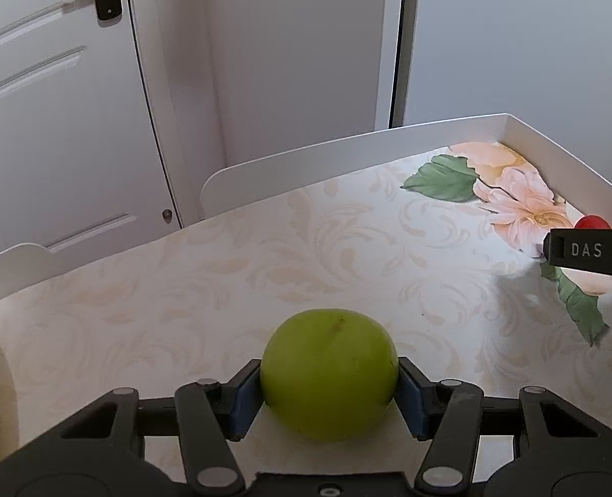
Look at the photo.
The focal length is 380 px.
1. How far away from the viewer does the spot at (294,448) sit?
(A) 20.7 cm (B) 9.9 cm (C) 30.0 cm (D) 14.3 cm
D
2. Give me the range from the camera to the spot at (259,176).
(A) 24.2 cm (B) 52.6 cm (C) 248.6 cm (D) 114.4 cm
A
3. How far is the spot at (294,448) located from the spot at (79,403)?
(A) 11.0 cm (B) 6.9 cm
A
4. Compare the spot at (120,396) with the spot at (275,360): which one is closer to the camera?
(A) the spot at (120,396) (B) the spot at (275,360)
A
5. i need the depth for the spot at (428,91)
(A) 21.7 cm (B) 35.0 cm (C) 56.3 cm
B
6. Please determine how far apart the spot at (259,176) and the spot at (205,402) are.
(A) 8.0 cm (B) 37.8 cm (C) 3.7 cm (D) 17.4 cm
D
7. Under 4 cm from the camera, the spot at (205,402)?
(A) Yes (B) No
B
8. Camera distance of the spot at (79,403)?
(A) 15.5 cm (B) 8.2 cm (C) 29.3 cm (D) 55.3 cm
A
